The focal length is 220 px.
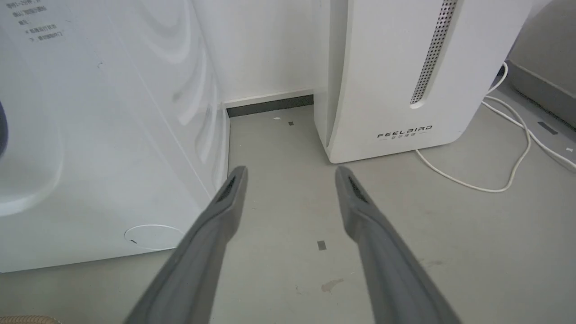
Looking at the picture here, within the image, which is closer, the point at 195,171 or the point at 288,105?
the point at 195,171

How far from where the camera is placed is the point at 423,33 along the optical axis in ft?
1.221

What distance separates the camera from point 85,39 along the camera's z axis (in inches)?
7.27

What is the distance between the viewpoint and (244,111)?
0.868 meters

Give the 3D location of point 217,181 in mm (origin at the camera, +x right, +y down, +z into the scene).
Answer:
(-168, 52, 534)

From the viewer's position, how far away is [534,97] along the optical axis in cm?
71.6

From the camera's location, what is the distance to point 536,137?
24.73 inches

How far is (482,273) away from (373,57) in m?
0.461

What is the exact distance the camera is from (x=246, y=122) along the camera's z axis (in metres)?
0.841

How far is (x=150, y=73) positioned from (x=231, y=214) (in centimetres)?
29.7

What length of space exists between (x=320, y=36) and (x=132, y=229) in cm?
52.8

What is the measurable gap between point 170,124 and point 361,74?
13.52 inches

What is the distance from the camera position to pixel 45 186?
12.05 inches

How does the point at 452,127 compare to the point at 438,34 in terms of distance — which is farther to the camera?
the point at 452,127

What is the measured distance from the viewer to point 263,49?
705mm

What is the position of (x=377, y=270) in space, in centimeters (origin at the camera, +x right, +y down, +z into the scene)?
(2.8, 3.4, 6.7)

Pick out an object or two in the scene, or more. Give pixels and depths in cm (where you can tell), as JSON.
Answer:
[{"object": "loose white cable", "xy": [517, 166]}, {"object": "white FEELBIRD appliance", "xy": [383, 67], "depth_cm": 41.1}]

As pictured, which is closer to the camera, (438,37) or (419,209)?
(438,37)
